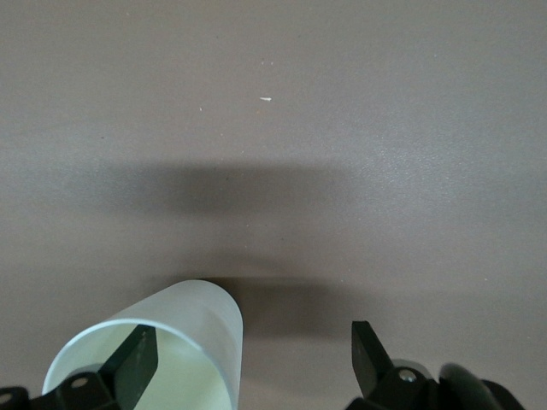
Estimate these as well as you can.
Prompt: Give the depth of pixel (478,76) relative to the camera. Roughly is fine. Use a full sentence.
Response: Pixel (478,76) is at a depth of 18cm.

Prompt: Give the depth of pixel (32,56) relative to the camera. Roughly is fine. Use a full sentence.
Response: Pixel (32,56) is at a depth of 20cm.

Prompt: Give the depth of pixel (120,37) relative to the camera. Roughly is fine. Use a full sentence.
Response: Pixel (120,37) is at a depth of 20cm.

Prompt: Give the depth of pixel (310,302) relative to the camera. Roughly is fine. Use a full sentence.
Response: Pixel (310,302) is at a depth of 20cm.

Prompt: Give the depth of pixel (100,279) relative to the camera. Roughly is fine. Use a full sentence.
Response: Pixel (100,279) is at a depth of 21cm.

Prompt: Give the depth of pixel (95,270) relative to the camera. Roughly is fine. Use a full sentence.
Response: Pixel (95,270) is at a depth of 21cm.

